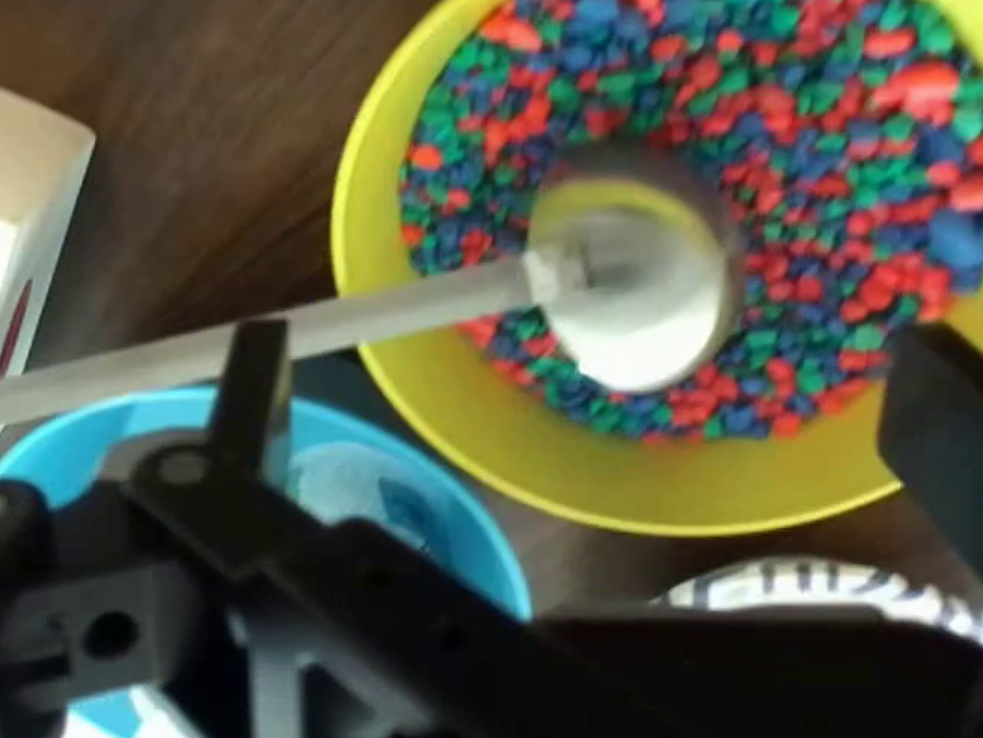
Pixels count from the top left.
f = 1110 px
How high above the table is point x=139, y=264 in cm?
0.0cm.

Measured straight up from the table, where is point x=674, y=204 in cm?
5.5cm.

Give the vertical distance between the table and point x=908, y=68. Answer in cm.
4.2cm.

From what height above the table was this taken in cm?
29.3cm.

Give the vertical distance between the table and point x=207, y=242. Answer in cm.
0.0cm.

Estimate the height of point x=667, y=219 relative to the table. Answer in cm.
5.9cm.

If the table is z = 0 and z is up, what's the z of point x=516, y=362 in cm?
4.2cm.

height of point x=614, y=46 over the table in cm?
3.6cm.

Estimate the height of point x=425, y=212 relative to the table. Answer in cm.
4.1cm.

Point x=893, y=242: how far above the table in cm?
4.0cm.

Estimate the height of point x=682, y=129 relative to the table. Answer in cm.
2.9cm.

